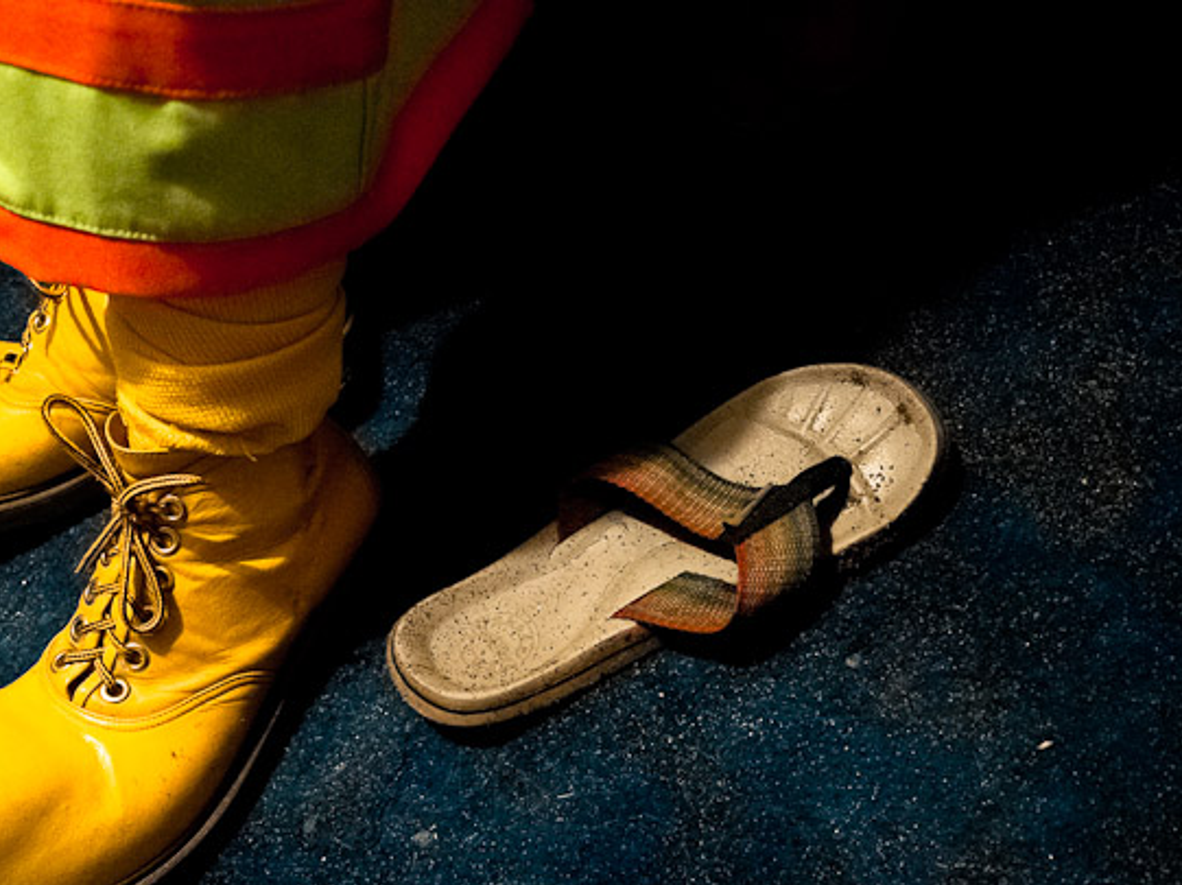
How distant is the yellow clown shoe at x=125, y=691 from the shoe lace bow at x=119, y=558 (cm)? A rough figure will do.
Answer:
6 cm
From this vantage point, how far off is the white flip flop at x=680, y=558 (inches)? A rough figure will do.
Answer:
31 in
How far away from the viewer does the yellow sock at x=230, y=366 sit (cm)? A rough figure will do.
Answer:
61 cm
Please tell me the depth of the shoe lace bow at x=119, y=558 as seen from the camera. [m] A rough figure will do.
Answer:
0.71 m
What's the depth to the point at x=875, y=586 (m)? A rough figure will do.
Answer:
0.76 m
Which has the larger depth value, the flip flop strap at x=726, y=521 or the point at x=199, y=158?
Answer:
the flip flop strap at x=726, y=521
